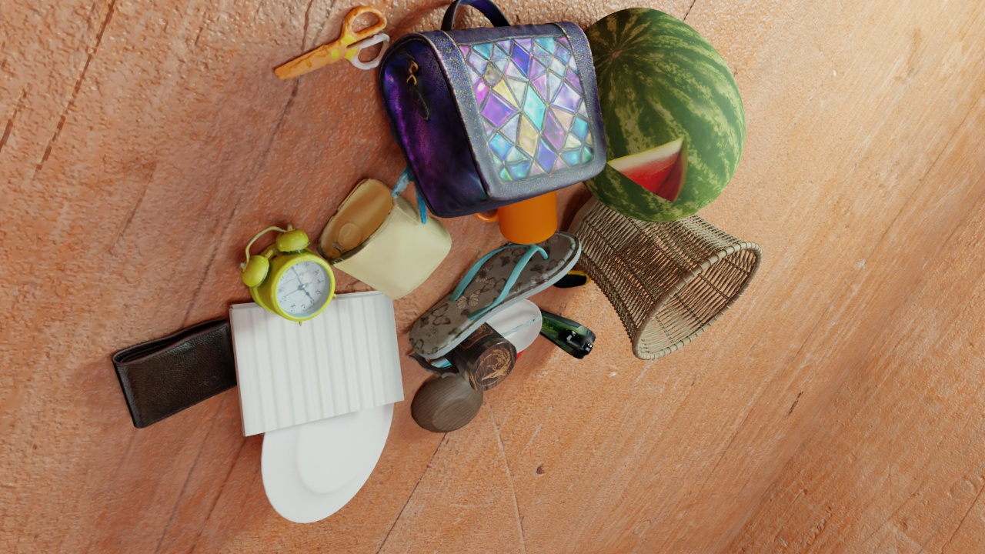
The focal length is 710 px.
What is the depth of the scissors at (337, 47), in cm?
69.4
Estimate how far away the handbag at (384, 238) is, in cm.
81.3
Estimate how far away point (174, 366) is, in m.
0.752
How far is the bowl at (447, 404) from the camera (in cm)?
107.2
